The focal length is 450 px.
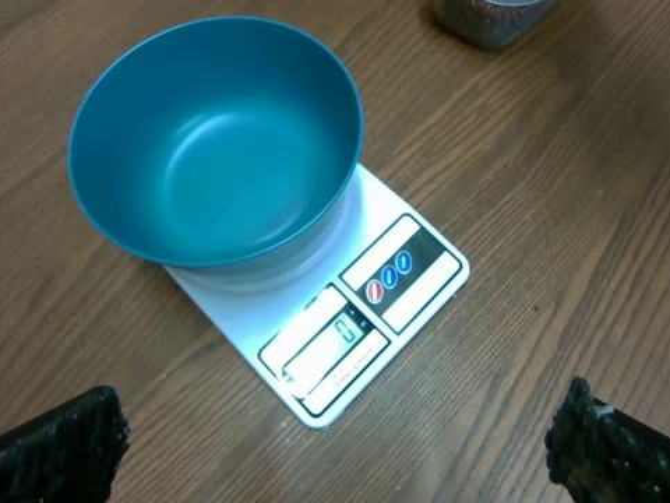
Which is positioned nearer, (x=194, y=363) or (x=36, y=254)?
(x=194, y=363)

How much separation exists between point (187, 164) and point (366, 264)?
0.469 ft

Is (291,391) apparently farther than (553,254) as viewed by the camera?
No

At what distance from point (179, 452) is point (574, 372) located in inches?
10.21

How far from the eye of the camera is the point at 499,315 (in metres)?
0.308

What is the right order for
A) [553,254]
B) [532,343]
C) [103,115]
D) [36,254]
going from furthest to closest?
[36,254] > [553,254] > [532,343] > [103,115]

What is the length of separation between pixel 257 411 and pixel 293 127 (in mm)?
194

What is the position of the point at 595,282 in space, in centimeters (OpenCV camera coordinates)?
(18.3, 2.2, 31.3)

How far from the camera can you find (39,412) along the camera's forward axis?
302 mm

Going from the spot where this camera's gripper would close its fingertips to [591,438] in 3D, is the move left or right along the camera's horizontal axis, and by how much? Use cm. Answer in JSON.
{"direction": "right", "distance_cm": 4.6}

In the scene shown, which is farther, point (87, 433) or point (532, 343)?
point (532, 343)

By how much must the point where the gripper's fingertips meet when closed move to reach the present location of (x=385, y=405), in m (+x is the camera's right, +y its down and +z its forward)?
(0.031, 0.065, 0.195)

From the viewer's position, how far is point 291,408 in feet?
0.915

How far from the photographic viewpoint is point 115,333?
32.0 cm

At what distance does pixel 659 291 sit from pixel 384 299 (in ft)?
0.635

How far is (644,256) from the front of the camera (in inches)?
12.51

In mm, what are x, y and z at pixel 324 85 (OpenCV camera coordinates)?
(-7, -104, 286)

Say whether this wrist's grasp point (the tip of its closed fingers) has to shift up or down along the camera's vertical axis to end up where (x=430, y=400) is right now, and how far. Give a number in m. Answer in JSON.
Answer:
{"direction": "down", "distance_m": 0.062}

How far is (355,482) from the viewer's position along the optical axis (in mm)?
275

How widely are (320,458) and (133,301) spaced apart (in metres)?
0.171

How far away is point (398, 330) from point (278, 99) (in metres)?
0.179

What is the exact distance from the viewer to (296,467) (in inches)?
11.01

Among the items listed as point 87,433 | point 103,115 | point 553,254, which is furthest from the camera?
point 553,254

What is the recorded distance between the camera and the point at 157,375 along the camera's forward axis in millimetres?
307

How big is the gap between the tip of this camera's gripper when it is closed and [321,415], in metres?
0.194

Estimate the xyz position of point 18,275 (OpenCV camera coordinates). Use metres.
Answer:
(-0.236, 0.018, 0.341)

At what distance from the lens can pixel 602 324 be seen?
0.302 m
